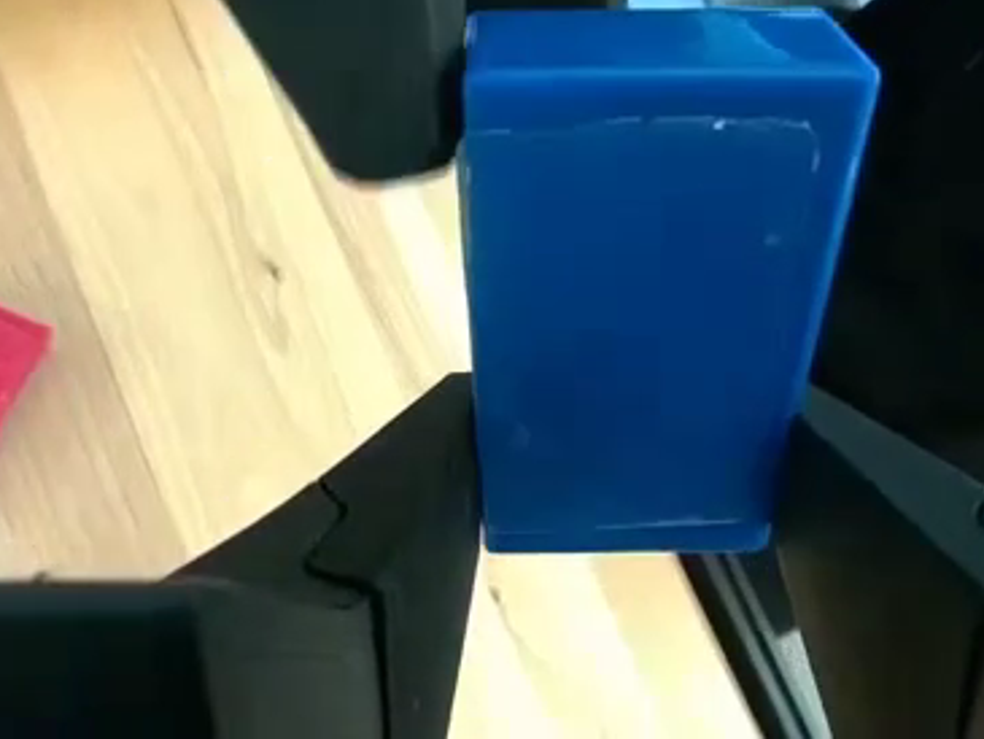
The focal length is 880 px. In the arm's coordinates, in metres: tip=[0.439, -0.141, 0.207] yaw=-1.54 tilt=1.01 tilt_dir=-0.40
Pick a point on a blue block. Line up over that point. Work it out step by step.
Blue block: at (664, 273)
Going straight down, the gripper lands at: (620, 415)
Offset right in the picture ≈ -0.018 m (measured in the arm's xy plane; from this camera angle, the point appears right of the landing spot)
Offset up in the picture ≈ 0.001 m
Picture right, in the arm's axes = (cos(yaw), sin(yaw)) = (cos(-1.54), sin(-1.54)) = (0.031, -1.000)
Picture up, in the arm's axes = (-sin(yaw), cos(yaw)) = (1.000, 0.031)
Move = offset right × picture right + offset up × picture up = -0.018 × (0.031, -1.000) + 0.001 × (1.000, 0.031) = (0.000, 0.018) m
Target = tip + move = (0.439, -0.141) + (0.000, 0.018) = (0.439, -0.123) m
Distance to move = √(0.000² + 0.018²) = 0.018 m
Lined up to begin with (within 0.02 m)? 0.018 < 0.02, so yes
